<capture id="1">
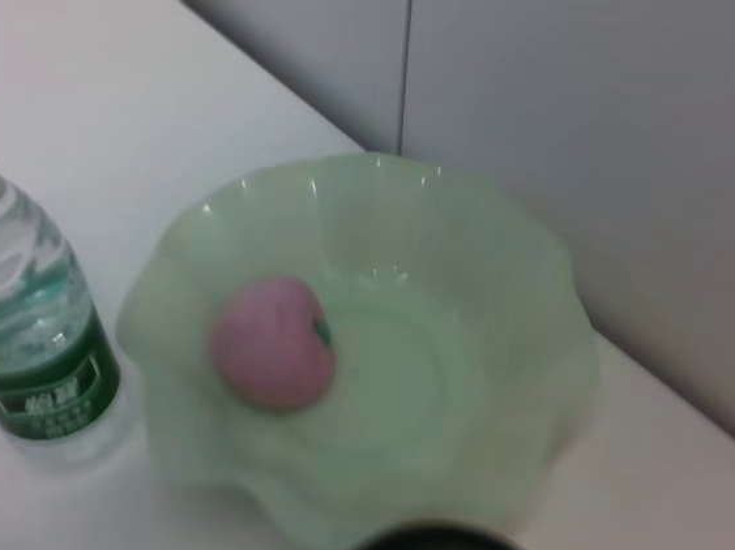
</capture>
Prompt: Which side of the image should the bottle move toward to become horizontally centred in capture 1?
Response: right

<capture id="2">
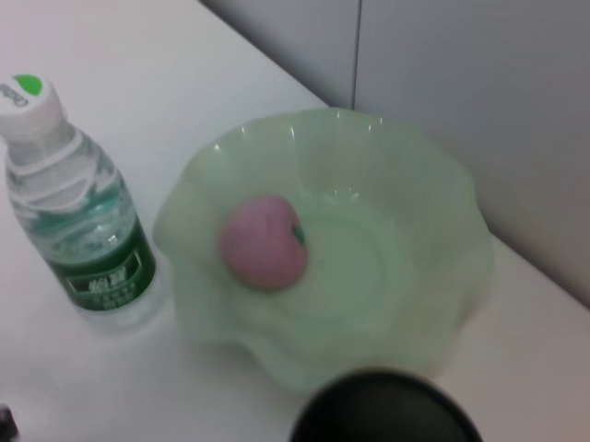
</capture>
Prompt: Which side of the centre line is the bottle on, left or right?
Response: left

